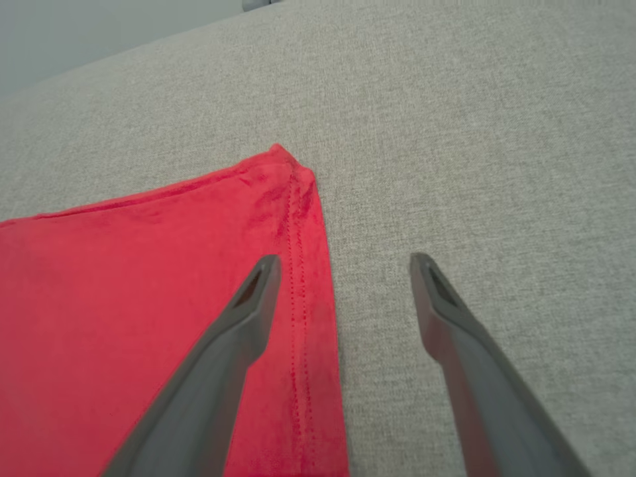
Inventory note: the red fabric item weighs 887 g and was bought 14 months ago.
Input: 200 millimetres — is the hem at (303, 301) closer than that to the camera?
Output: Yes
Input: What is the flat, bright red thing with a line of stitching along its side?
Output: It is a piece of cloth.
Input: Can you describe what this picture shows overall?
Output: A red piece of cloth with a stitched edge lies on a grey, textured surface. Two dark gripper fingers reach into the view from the bottom, one over the cloth and the other over the bare surface.
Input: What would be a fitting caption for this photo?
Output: A gripper hovers over the edge of a red cloth on a grey surface.
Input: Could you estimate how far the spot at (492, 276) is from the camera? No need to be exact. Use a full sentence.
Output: The spot at (492, 276) has a depth from the camera of 129 millimetres.
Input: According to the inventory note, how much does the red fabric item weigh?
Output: The note says it weighs 887 g.
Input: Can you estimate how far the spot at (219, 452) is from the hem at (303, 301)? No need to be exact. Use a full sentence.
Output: The direct distance between the hem at (303, 301) and the spot at (219, 452) works out to 80 millimetres.
